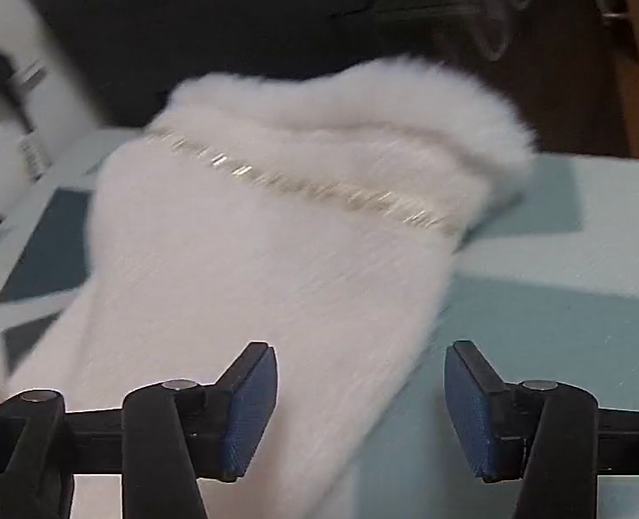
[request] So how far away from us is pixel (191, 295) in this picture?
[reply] 25.2 cm
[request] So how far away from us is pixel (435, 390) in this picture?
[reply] 19.2 cm
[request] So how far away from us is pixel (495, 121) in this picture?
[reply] 22.1 cm
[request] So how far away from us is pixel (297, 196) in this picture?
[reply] 25.8 cm
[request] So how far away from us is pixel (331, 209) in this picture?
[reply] 24.7 cm
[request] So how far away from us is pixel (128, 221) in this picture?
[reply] 28.7 cm
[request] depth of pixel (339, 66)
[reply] 30.4 cm
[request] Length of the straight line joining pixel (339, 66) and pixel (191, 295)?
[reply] 13.5 cm
